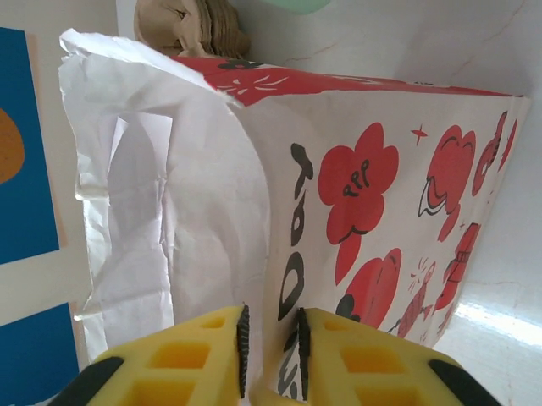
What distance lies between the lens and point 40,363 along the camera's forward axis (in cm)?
70.2

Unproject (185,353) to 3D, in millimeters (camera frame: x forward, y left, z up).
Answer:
(71, 18, -32)

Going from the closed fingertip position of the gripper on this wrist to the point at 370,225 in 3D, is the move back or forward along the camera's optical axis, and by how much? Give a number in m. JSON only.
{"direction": "forward", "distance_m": 0.029}

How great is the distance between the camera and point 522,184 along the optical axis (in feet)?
0.82

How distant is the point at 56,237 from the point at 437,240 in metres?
0.72

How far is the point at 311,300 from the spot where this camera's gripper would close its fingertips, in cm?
1.4

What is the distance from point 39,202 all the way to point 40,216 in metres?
0.03

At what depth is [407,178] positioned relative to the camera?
0.14m

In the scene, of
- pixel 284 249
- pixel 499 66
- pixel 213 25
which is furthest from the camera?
pixel 213 25

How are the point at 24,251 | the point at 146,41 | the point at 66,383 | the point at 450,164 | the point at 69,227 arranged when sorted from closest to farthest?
1. the point at 450,164
2. the point at 146,41
3. the point at 24,251
4. the point at 69,227
5. the point at 66,383

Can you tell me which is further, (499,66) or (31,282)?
(31,282)

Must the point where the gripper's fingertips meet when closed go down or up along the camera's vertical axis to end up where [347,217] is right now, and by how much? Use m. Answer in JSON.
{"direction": "up", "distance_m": 0.029}

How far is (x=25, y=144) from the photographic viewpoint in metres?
0.61

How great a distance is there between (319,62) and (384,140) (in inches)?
10.40

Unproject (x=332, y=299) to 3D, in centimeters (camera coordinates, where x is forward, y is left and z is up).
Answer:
(11.4, -2.2, -3.3)

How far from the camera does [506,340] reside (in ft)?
0.90

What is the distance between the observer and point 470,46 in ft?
0.84

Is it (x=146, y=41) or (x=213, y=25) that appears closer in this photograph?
(x=213, y=25)

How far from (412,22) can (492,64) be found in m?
0.07

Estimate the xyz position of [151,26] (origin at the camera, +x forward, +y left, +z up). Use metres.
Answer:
(0.384, 0.138, 0.206)

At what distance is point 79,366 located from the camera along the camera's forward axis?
0.76 metres

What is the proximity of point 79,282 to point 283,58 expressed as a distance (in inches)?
25.78

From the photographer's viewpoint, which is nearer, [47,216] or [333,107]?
[333,107]

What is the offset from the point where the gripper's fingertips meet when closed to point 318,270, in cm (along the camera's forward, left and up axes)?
(0.8, -1.4, 1.3)

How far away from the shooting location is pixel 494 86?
0.819ft

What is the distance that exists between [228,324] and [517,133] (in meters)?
0.26

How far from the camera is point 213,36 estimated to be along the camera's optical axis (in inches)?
13.29
